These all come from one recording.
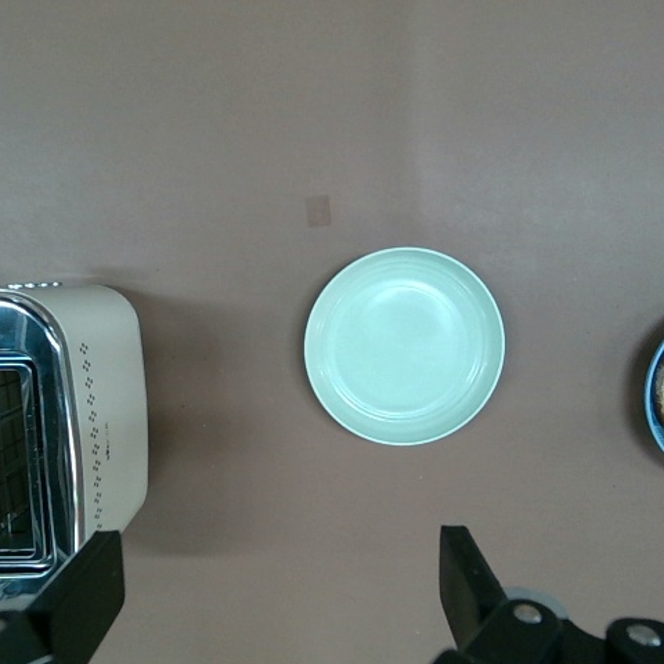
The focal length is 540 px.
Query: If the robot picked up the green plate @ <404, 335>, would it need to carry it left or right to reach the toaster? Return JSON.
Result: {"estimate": "left"}
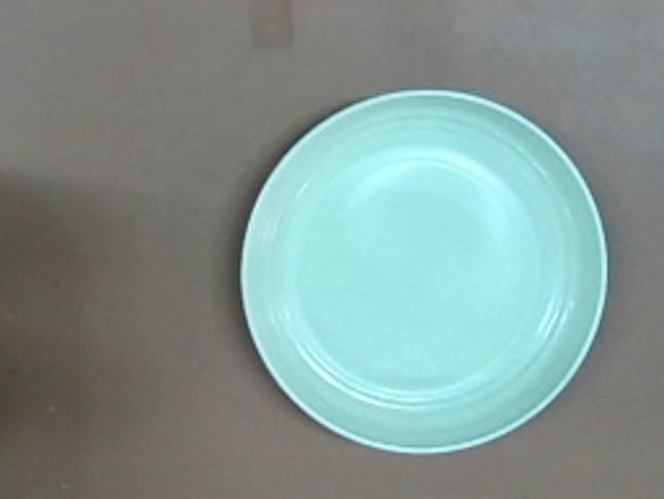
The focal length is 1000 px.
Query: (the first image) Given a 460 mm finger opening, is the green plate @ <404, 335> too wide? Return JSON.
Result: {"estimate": false}
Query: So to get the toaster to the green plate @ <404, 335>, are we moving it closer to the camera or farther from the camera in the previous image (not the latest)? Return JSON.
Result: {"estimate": "farther"}
